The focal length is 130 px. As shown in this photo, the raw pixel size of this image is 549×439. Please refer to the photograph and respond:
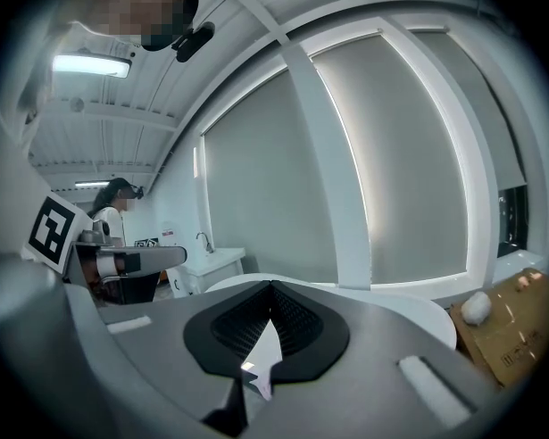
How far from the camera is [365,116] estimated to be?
0.68 metres

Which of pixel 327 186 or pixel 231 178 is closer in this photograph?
pixel 327 186

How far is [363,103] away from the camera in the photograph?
65.7cm

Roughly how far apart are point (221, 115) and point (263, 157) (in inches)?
37.10

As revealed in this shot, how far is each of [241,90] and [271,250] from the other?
1.70 metres

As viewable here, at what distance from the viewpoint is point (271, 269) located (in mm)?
1221

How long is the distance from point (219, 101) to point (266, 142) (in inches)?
34.67

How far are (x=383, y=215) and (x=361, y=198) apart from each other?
233mm

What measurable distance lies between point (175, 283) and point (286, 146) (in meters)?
1.68

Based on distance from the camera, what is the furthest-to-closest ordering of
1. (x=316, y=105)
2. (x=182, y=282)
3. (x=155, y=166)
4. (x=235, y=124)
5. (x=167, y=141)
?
1. (x=155, y=166)
2. (x=167, y=141)
3. (x=235, y=124)
4. (x=182, y=282)
5. (x=316, y=105)

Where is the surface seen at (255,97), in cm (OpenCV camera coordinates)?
(-19.4, -126.9, 110.7)

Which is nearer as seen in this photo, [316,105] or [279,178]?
[316,105]

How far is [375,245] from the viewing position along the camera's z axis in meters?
0.77

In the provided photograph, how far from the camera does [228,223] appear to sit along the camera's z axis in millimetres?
1467

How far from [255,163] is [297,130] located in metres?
0.47

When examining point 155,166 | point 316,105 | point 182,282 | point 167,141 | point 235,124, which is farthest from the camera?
point 155,166

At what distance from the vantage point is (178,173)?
6.108ft

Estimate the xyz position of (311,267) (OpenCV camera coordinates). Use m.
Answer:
(0.295, 0.377, 1.018)

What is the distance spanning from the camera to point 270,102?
3.376ft

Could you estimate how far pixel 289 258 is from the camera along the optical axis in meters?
1.11

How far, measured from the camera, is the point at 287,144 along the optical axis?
100.6 cm

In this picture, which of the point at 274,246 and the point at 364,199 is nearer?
the point at 364,199

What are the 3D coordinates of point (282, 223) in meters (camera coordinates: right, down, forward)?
(0.066, 0.033, 1.113)
